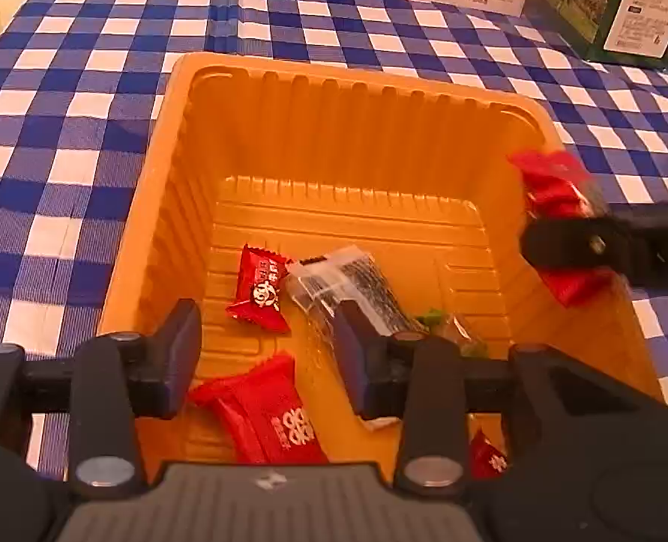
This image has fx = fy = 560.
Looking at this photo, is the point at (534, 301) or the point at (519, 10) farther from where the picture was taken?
the point at (519, 10)
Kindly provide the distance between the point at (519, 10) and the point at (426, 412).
about 0.55 meters
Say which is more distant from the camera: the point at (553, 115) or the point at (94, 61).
the point at (553, 115)
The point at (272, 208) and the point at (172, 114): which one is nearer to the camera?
the point at (172, 114)
